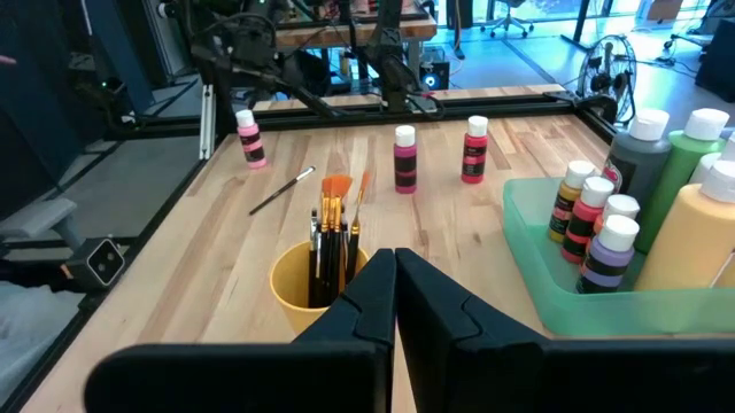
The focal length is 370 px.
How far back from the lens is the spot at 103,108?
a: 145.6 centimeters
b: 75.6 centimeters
b
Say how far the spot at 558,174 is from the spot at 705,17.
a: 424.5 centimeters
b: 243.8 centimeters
a
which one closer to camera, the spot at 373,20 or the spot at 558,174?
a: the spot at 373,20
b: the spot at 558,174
b
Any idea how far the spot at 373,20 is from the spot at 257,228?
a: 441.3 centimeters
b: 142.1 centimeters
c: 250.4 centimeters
b
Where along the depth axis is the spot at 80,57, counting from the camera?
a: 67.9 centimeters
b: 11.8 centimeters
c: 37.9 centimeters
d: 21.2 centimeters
a
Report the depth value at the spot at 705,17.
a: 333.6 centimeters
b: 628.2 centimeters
a
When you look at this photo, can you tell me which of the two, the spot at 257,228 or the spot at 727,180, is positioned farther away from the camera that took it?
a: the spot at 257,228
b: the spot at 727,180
a
